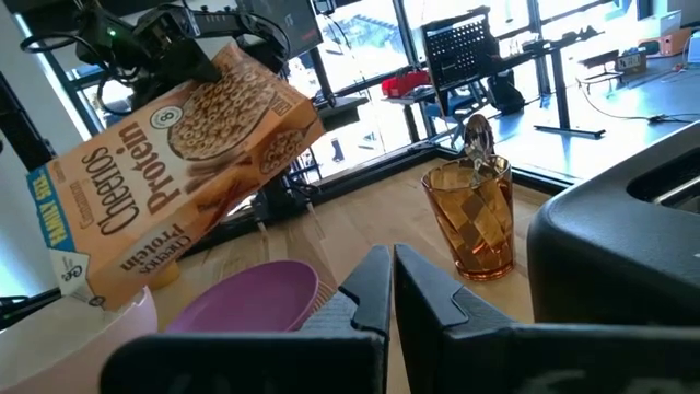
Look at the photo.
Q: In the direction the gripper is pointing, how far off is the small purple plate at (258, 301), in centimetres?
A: 29
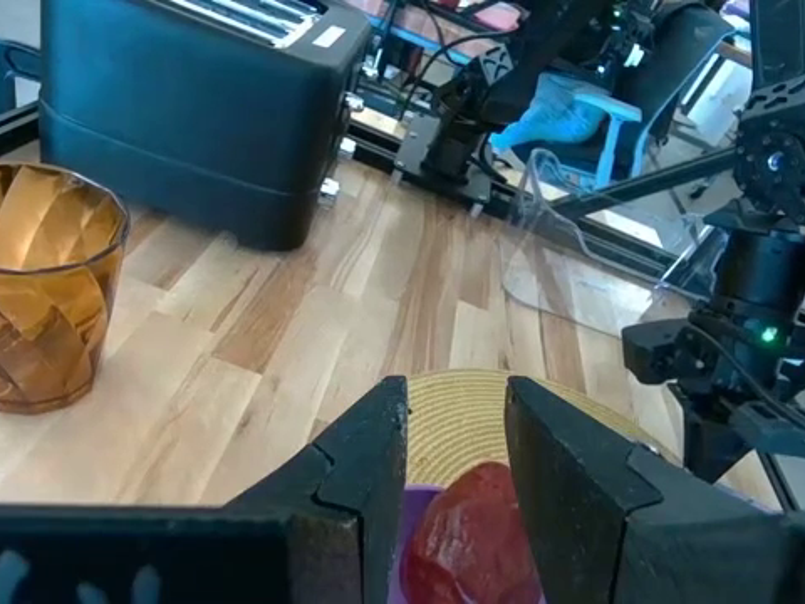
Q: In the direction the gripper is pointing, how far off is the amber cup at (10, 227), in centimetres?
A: 19
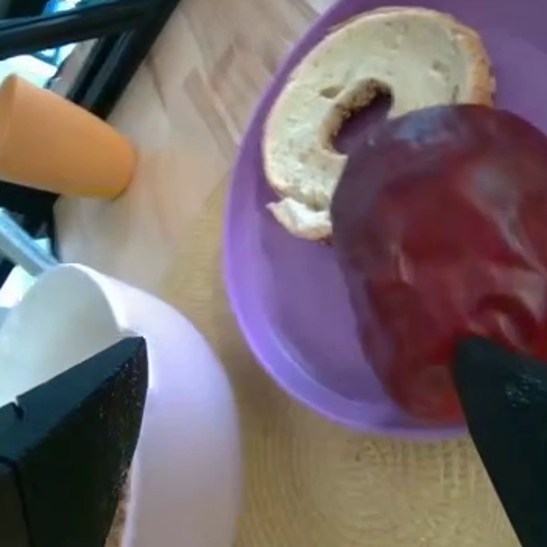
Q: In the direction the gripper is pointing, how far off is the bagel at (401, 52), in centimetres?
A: 13
